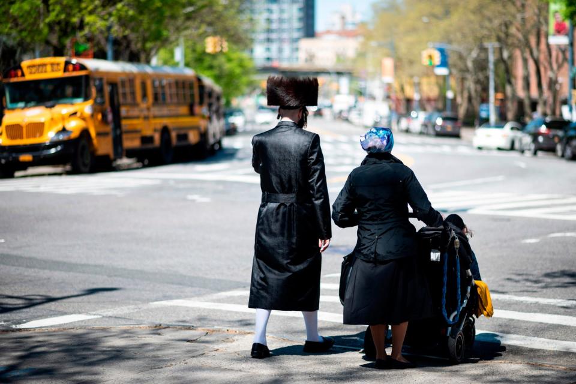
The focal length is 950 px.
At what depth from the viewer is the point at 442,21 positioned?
244 ft

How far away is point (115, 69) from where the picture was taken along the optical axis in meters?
29.8

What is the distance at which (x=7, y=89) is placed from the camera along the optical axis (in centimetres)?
2792

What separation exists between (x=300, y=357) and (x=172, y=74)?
28.8 meters

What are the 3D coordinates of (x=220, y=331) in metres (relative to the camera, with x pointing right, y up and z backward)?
(-0.53, -1.09, -7.44)

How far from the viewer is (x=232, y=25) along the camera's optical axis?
180 ft

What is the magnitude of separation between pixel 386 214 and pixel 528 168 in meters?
25.0

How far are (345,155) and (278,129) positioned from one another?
107ft

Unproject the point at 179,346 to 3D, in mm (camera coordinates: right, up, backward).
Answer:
(-769, -1097, -6746)

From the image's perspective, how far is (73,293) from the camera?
31.3ft

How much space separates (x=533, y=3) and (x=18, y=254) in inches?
1786

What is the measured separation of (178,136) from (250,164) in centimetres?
337

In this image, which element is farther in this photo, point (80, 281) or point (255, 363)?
point (80, 281)

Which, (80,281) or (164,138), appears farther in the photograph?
(164,138)

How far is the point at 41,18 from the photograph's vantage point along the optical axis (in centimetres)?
2944

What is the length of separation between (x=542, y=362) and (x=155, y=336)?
2.81 metres

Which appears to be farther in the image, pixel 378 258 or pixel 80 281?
pixel 80 281

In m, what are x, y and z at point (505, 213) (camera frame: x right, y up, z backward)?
(3.85, -0.38, -16.80)

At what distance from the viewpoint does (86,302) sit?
29.6 ft

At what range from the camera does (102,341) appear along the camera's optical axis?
6.94 metres

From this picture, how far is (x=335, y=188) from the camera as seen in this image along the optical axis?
2242 cm

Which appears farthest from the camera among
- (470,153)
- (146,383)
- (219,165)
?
(470,153)

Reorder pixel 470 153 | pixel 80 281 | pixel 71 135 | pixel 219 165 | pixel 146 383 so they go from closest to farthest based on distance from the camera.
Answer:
pixel 146 383, pixel 80 281, pixel 71 135, pixel 219 165, pixel 470 153
